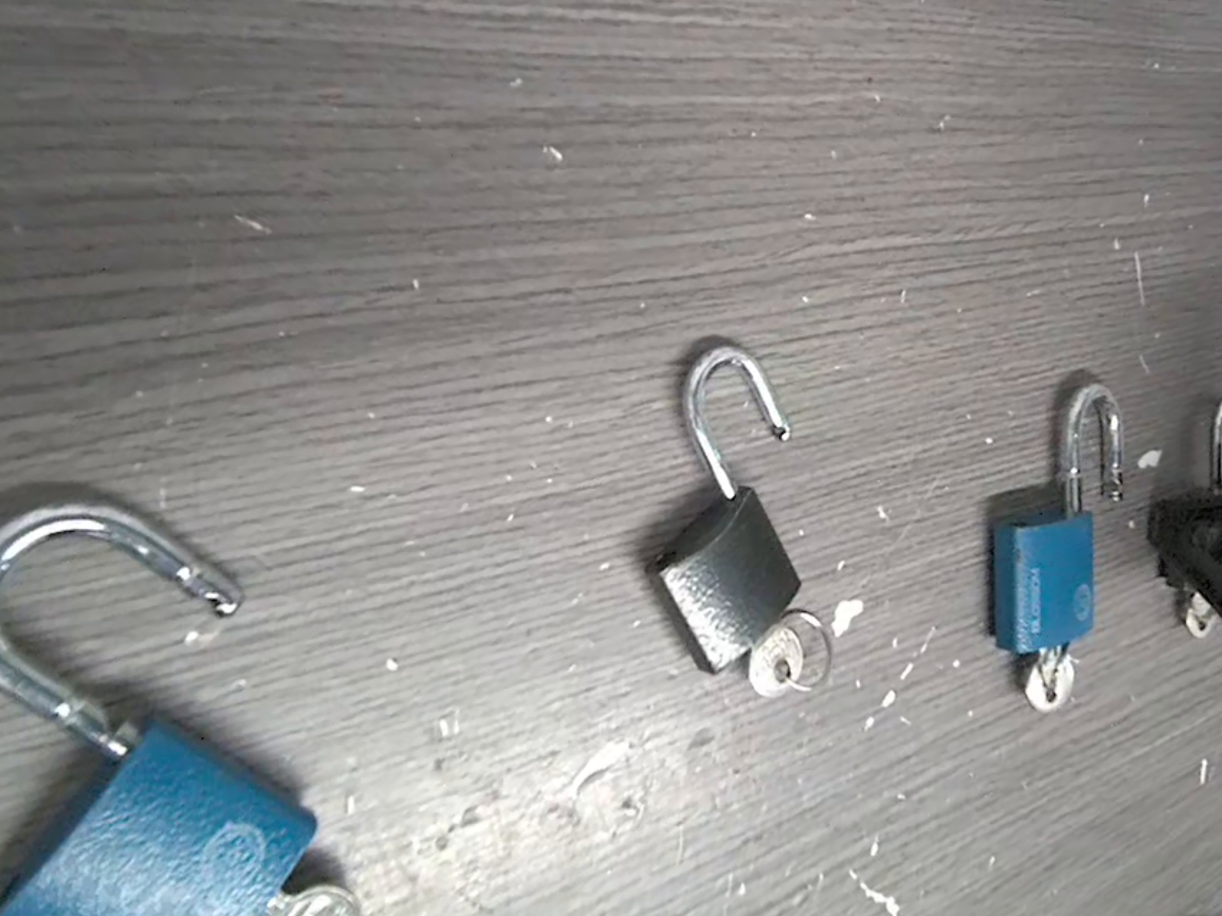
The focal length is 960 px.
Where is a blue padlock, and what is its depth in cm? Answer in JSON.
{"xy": [1038, 548], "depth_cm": 28.0}
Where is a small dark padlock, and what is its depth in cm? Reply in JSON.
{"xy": [731, 577], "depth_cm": 22.3}
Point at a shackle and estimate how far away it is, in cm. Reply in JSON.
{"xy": [30, 685], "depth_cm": 16.0}
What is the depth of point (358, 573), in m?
0.189
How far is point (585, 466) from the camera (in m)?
0.215
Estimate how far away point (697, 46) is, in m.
0.227
